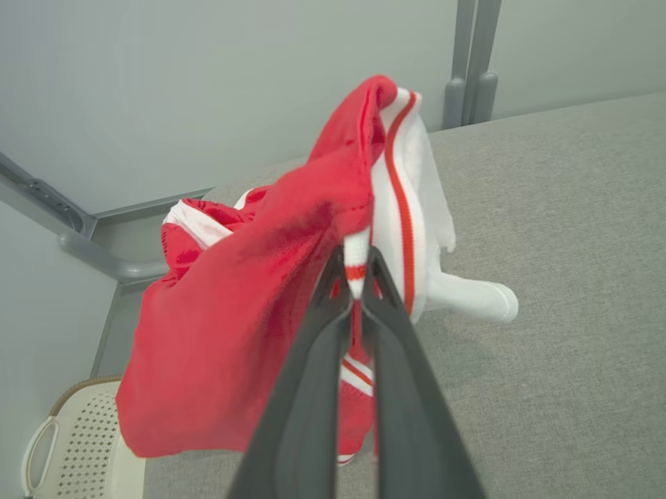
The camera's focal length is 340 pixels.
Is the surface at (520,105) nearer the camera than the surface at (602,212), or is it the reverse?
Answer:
surface at (602,212)
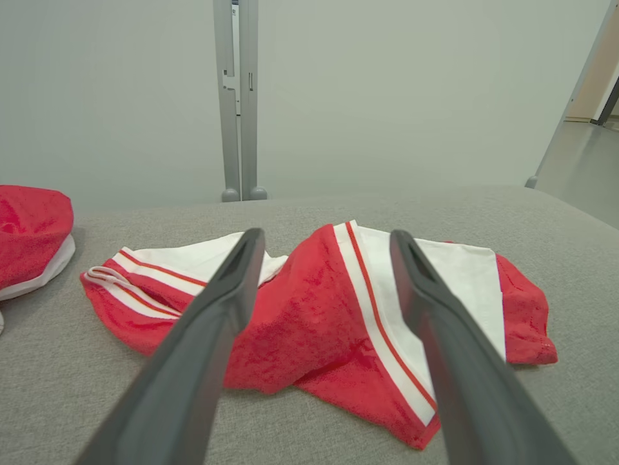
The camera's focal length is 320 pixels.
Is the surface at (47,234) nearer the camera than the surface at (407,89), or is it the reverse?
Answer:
surface at (47,234)
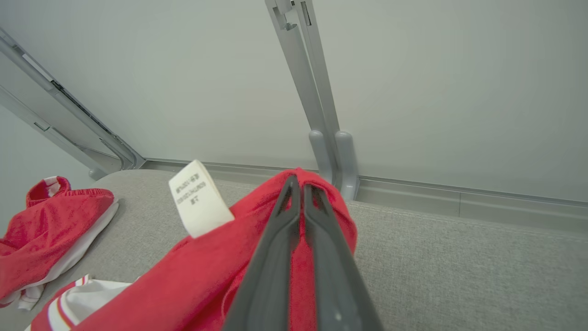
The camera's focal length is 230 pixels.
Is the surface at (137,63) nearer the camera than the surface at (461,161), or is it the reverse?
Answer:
surface at (461,161)
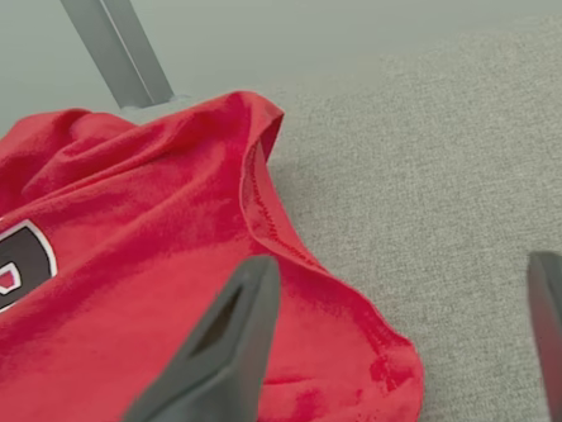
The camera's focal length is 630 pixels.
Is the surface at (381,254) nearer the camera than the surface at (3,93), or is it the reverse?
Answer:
surface at (381,254)
